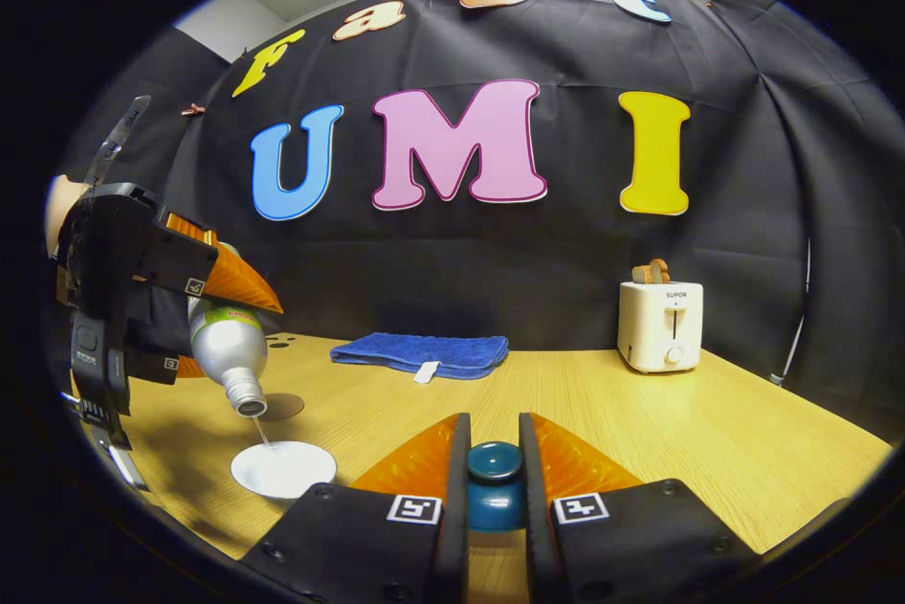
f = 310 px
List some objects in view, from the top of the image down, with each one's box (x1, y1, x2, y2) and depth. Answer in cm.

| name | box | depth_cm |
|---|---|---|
| pink letter M | [373, 79, 547, 211] | 55.4 |
| yellow letter I | [619, 91, 690, 215] | 54.2 |
| blue letter U | [251, 105, 343, 221] | 62.7 |
| white toaster | [617, 281, 703, 372] | 42.7 |
| blue towel | [331, 332, 509, 379] | 55.5 |

